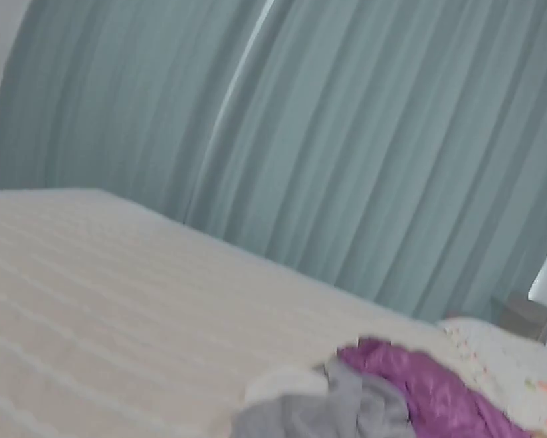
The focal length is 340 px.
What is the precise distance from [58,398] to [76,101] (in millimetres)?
1972

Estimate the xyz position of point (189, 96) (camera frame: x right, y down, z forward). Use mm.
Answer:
(-415, -599, 1692)

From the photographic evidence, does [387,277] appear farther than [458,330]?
Yes

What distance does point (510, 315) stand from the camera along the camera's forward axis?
4.165 feet

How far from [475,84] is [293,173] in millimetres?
927

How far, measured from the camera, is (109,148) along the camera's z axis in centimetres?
181.9

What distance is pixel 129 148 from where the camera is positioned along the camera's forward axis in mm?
1788

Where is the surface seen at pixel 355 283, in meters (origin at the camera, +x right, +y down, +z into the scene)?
(0.373, 0.289, 1.533)

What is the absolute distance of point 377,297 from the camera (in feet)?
4.951

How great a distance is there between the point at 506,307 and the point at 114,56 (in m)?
2.355

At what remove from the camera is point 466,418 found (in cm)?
36.7

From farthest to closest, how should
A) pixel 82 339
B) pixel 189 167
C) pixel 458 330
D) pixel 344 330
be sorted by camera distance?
pixel 189 167, pixel 458 330, pixel 344 330, pixel 82 339

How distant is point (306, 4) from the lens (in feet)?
5.073

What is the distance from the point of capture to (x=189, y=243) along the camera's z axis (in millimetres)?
1135

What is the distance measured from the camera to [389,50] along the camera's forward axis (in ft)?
4.821

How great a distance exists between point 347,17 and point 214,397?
1.645 metres

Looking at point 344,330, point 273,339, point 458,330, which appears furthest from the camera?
point 458,330

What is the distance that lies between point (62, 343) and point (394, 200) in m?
1.367

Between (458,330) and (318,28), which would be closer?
(458,330)

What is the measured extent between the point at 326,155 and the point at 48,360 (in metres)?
1.362

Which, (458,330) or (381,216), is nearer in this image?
(458,330)

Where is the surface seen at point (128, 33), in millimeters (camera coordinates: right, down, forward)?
(-787, -1003, 1769)

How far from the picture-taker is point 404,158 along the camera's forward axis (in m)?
1.465
